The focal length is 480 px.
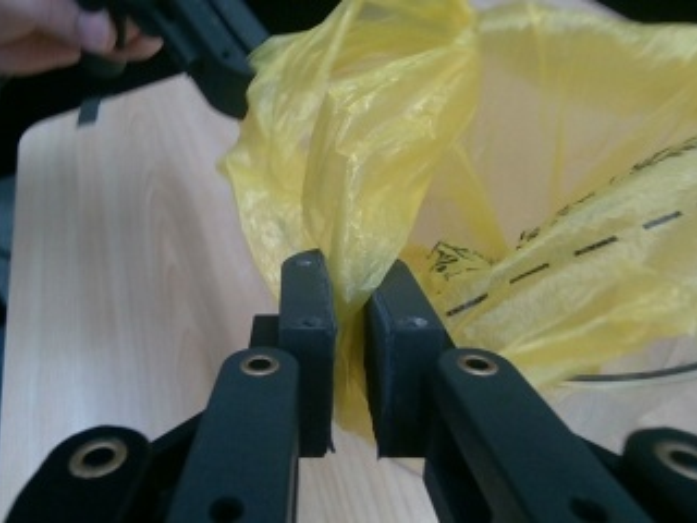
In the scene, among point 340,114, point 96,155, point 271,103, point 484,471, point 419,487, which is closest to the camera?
point 484,471

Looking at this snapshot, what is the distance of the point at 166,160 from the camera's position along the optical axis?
0.414 metres

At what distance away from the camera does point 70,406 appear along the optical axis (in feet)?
0.912

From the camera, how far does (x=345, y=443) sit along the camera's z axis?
0.836 ft

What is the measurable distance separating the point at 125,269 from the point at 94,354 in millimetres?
70

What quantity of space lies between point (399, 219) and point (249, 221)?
0.054 m

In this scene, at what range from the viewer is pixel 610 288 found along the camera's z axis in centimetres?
12.2

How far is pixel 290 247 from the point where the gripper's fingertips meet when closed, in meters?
0.026

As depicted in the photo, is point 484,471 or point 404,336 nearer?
point 484,471

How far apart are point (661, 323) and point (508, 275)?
3.5 cm

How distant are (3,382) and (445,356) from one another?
33.3 cm

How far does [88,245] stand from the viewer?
359 millimetres

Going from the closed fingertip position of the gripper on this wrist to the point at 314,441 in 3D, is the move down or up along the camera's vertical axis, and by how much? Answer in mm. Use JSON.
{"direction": "down", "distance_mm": 24}

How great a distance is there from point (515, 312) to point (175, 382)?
229mm

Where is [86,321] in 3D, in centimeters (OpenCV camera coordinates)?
(-18.5, 4.2, 31.6)

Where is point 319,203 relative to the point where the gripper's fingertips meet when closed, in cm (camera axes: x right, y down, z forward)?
(-0.5, -2.1, 0.5)

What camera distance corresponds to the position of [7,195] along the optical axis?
139.7 centimetres

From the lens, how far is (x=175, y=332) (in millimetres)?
305

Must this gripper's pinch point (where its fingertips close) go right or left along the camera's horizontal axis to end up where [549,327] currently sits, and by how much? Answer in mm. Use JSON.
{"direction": "right", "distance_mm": 51}

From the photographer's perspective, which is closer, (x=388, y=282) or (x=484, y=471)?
(x=484, y=471)

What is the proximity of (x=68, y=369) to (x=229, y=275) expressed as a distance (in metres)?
0.122

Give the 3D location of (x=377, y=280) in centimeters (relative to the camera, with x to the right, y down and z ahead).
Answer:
(0.6, 0.4, 9.7)

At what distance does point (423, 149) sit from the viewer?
0.398ft

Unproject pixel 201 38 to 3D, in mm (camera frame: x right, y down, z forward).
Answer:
(-49, -74, 152)

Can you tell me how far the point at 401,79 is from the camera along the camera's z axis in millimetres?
126

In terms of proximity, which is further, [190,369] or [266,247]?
[190,369]

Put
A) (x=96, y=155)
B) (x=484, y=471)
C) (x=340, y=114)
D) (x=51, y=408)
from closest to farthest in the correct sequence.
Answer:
1. (x=484, y=471)
2. (x=340, y=114)
3. (x=51, y=408)
4. (x=96, y=155)
